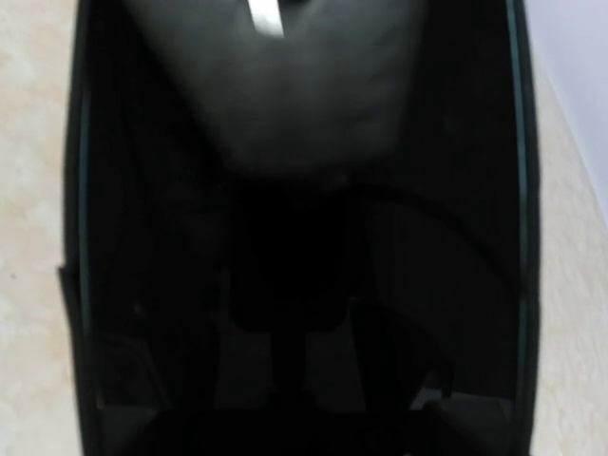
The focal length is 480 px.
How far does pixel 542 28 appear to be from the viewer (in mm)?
562

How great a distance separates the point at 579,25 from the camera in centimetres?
52.4

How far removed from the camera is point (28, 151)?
190 mm

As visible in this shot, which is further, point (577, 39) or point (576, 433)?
point (577, 39)

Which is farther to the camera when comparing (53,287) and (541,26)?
(541,26)

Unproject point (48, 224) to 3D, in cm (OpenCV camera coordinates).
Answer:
(-10.3, -0.2, 18.5)

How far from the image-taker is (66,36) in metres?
0.217

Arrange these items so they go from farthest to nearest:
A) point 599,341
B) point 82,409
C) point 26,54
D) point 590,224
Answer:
1. point 590,224
2. point 599,341
3. point 26,54
4. point 82,409

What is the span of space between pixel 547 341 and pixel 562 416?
0.058 m

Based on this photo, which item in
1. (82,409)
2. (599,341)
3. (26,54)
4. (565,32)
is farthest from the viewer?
(565,32)

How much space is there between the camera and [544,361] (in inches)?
13.10

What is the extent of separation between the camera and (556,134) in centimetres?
48.4

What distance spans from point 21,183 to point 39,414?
0.093 meters

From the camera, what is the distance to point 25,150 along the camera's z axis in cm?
18.9

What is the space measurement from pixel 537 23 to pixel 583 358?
0.436 meters

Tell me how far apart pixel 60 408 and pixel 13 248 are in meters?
0.064

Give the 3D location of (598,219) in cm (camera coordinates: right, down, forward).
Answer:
(32.4, -0.9, 47.4)

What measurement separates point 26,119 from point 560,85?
0.582 meters

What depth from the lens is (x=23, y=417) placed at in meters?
0.156

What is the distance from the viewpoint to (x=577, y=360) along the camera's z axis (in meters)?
0.358

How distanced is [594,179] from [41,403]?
1.858 ft

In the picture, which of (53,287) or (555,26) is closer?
(53,287)

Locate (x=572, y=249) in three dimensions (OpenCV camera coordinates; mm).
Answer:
(254, 20, 414)
